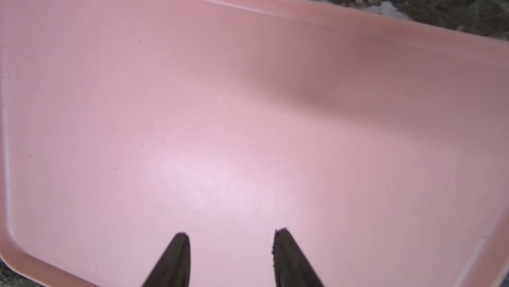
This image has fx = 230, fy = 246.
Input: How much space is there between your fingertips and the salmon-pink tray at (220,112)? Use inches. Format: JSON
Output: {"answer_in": 3.3}
